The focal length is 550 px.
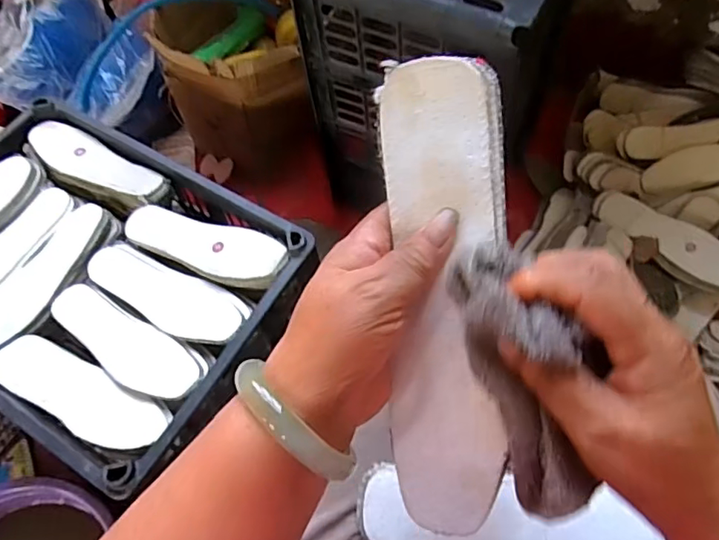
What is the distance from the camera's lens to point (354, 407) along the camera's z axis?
263 millimetres

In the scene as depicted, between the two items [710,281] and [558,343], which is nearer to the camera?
[558,343]

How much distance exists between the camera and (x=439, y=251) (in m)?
0.263

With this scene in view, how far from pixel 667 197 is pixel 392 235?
31.81 inches

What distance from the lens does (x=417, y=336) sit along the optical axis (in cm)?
27.8

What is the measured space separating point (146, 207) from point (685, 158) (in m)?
0.851

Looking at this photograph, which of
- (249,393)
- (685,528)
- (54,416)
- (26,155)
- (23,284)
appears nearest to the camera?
(685,528)

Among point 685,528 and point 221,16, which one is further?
point 221,16

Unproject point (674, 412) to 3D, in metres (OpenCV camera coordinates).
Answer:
(0.121, 0.054, 0.204)

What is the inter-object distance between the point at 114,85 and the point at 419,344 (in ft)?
2.926

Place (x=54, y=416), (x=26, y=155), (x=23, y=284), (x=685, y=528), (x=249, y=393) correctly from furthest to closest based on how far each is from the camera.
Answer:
1. (x=26, y=155)
2. (x=23, y=284)
3. (x=54, y=416)
4. (x=249, y=393)
5. (x=685, y=528)

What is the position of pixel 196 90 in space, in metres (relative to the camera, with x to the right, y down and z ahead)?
(-0.264, -0.292, 0.909)

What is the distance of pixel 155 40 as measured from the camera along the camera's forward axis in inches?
34.13

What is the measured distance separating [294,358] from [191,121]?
87.6 centimetres

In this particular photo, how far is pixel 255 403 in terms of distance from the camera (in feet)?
0.833

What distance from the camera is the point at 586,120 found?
1.000 metres

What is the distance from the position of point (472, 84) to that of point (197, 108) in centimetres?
80.1

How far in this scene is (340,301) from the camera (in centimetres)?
24.6

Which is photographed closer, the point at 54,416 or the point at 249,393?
the point at 249,393

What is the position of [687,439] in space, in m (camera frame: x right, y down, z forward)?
(0.124, 0.064, 0.202)

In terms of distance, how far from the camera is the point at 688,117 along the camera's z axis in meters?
0.946

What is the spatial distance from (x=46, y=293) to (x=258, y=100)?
16.45 inches

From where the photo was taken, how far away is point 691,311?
2.793 feet
